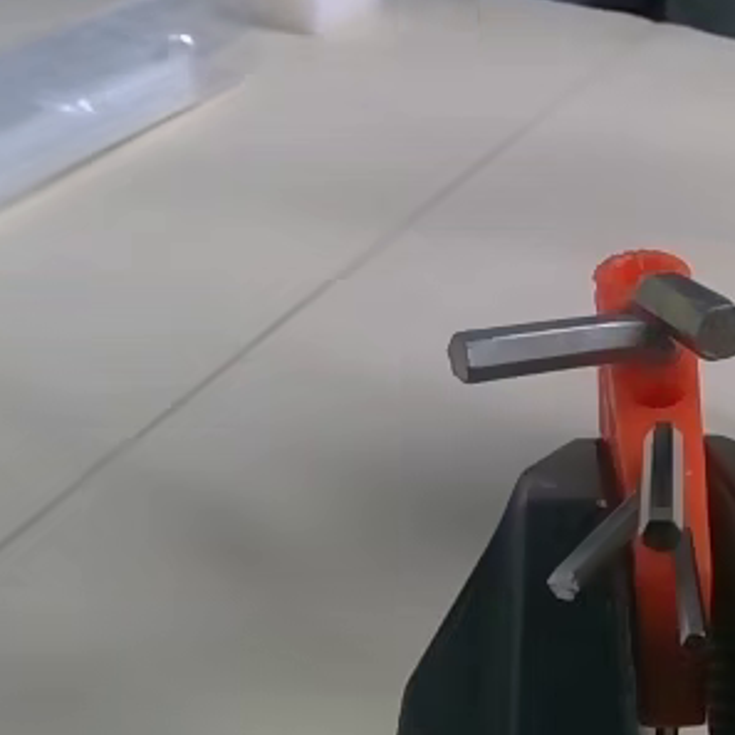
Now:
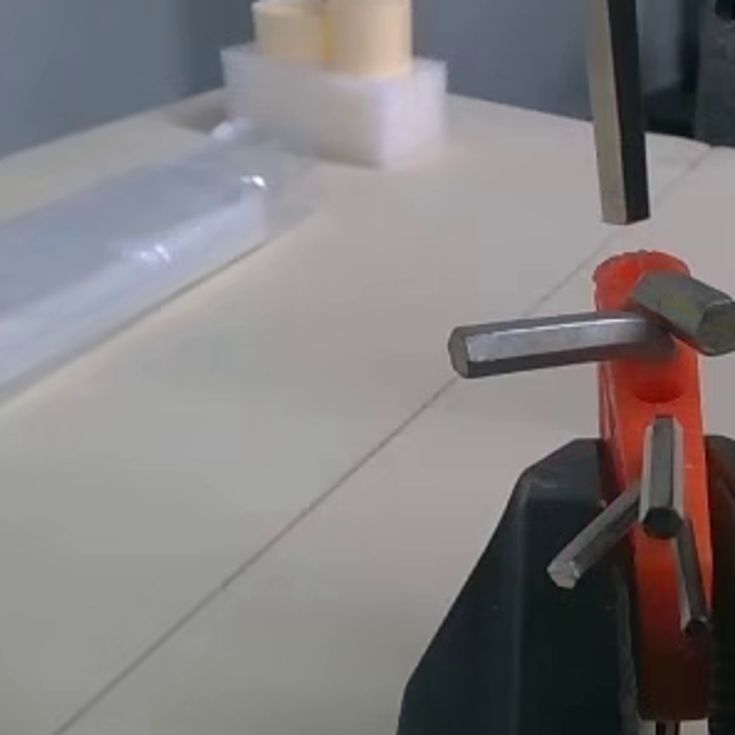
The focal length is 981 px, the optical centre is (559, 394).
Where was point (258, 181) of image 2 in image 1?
[187, 40]
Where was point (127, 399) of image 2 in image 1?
[55, 252]
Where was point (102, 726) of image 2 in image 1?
[39, 552]
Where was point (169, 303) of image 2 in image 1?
[96, 160]
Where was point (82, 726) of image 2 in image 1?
[19, 552]
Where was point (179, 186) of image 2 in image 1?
[103, 42]
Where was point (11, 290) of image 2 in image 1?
out of view
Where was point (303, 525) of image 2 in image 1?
[237, 371]
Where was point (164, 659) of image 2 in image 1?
[99, 492]
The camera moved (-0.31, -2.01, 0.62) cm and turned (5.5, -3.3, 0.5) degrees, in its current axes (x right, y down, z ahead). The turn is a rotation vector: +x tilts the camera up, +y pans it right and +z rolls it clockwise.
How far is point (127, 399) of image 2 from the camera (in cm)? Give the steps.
In image 1: (55, 252)
Lens distortion: too large to triangulate
Depth by eye ≈ 39.9 cm
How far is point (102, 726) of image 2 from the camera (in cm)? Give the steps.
In image 1: (39, 552)
Lens distortion: too large to triangulate
Depth by eye ≈ 26.3 cm
